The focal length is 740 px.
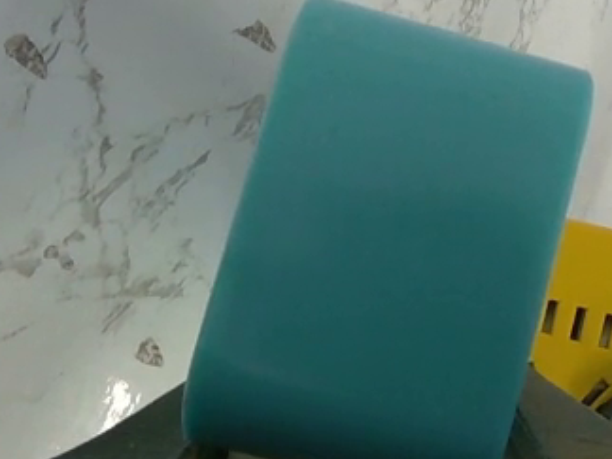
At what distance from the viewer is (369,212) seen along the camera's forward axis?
0.09 meters

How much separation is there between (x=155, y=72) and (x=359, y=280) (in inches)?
4.67

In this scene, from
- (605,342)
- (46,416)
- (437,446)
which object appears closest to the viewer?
(437,446)

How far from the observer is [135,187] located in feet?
0.62

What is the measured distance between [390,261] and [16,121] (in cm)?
11.3

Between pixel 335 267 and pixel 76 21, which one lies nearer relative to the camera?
pixel 335 267

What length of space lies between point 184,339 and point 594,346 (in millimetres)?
113

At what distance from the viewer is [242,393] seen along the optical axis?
0.270ft

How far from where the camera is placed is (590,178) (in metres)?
0.37

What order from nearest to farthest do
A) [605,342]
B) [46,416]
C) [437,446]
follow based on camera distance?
[437,446]
[605,342]
[46,416]

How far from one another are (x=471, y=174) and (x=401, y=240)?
0.01 metres

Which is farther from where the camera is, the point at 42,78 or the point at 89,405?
the point at 89,405

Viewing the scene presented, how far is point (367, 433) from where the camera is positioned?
0.08 meters

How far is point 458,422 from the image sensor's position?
0.08 m

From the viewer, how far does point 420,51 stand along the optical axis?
0.290 feet

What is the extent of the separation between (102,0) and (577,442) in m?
0.14

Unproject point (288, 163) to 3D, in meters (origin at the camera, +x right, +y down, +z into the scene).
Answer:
(-0.002, -0.008, 0.087)

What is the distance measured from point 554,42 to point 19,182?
230 millimetres

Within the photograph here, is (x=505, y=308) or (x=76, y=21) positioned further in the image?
(x=76, y=21)

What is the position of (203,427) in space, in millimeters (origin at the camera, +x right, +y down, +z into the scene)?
(-11, 22, 83)

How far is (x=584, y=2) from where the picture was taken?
31.7 cm

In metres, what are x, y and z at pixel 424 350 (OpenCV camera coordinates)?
(0.013, 0.013, 0.081)

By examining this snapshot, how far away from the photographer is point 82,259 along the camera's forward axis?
0.610 ft
